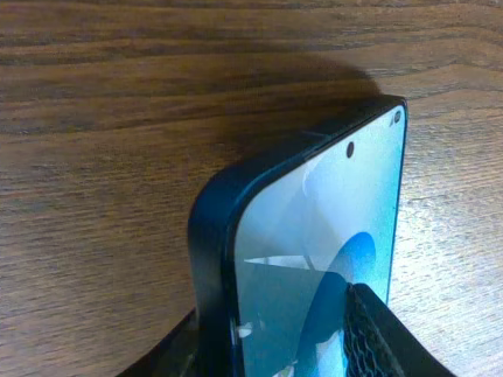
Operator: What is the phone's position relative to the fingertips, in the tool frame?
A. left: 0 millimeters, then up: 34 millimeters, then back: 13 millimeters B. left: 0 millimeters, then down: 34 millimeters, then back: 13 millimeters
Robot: A.
